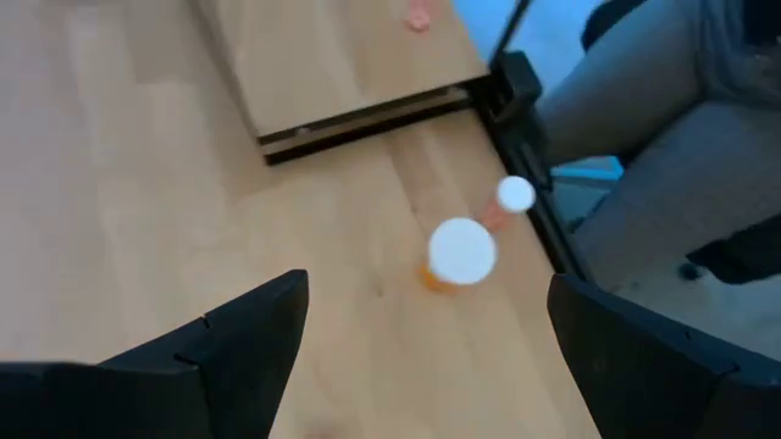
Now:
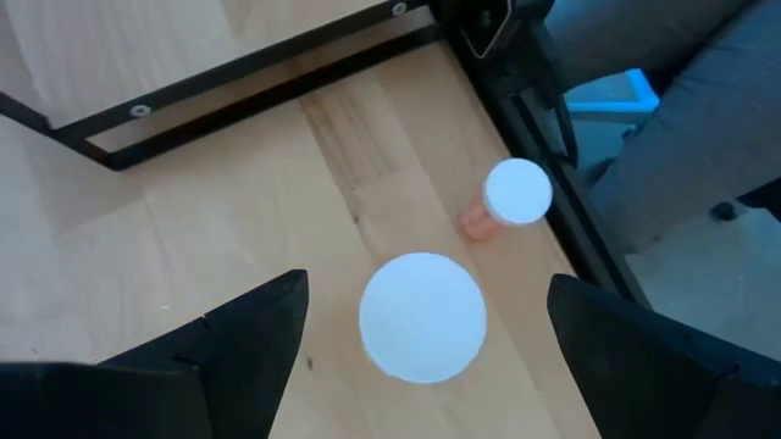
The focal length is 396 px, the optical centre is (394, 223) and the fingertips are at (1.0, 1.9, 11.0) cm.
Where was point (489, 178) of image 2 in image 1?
[500, 185]
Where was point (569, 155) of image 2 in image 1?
[548, 185]
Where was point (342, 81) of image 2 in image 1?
[409, 126]
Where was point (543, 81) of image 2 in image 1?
[535, 140]
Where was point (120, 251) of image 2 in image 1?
[265, 215]
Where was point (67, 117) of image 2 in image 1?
[267, 131]
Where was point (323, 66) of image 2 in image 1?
[398, 116]
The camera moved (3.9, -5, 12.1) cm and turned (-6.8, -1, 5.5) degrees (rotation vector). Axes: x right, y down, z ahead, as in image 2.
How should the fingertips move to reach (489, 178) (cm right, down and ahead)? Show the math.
Match in image 1: (500, 185)
Lens distortion: small
Corrected for the turn = (500, 185) rotated by (6.8, 1, -5.5) degrees = (503, 126)
Shift in y = 126 - 178 = -52 px
Pixels from centre = 126 - 223 = -97 px
Depth = (focal length · move down - pixels from centre · move ahead) / shift = (396 · (-5) - (-97) · 12.1) / (-52) = (-1980 - (-1173.7)) / (-52) = -806.3 / (-52) = 15.5 cm
Right of the camera = (x - centre x) · depth / focal length = (489 - 394) · 15.5 / 396 = 3.7 cm
Down from the camera = (y - centre y) · depth / focal length = (178 - 223) · 15.5 / 396 = -1.8 cm
From the fingertips = (right, down, depth) - fingertips = (3.7, -1.8, 15.5) - (1.0, 1.9, 11.0) = (2.7, -3.7, 4.5) cm
Would closing now pinch that exact spot? no
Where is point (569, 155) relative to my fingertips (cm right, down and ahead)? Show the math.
Match in image 1: (548, 185)
Lens distortion: small
Corrected for the turn = (548, 185) rotated by (6.8, 1, -5.5) degrees = (553, 121)
Shift in y = 121 - 155 = -34 px
Pixels from centre = 121 - 223 = -102 px
Depth = (focal length · move down - pixels from centre · move ahead) / shift = (396 · (-5) - (-102) · 12.1) / (-34) = (-1980 - (-1234.2)) / (-34) = -745.8 / (-34) = 21.9 cm
Right of the camera = (x - centre x) · depth / focal length = (569 - 394) · 21.9 / 396 = 9.7 cm
Down from the camera = (y - centre y) · depth / focal length = (155 - 223) · 21.9 / 396 = -3.8 cm
From the fingertips = (right, down, depth) - fingertips = (9.7, -3.8, 21.9) - (1.0, 1.9, 11.0) = (8.7, -5.7, 10.9) cm
Would closing now pinch that exact spot? no
